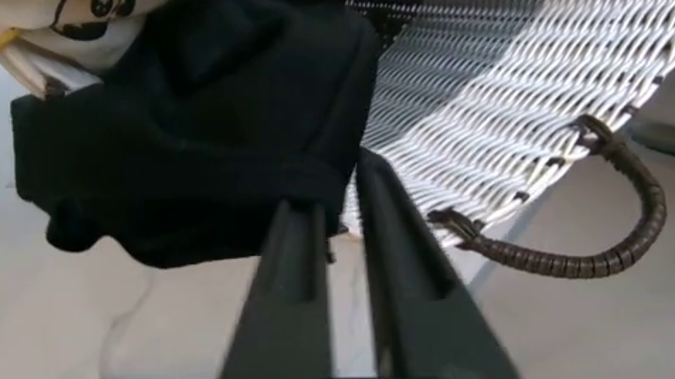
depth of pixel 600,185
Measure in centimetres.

93.6 centimetres.

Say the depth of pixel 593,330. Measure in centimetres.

84.0 centimetres.

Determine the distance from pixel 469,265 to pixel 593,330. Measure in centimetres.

24.4 centimetres.

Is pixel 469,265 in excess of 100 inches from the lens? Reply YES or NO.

NO.

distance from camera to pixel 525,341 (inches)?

35.1 inches.

